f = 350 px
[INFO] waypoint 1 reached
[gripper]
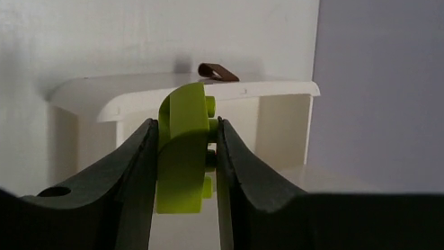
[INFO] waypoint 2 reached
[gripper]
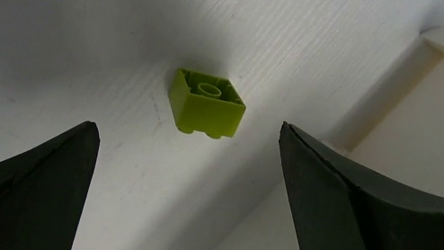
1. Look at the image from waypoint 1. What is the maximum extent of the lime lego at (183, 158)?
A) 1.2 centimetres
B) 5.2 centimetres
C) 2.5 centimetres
B
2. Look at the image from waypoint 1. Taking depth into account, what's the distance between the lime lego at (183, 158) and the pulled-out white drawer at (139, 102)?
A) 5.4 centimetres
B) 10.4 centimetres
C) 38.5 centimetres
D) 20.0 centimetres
B
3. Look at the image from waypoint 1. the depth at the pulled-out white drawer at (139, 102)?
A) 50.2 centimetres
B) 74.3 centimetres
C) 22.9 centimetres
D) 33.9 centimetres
C
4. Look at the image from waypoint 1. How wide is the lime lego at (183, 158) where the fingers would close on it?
1.8 centimetres
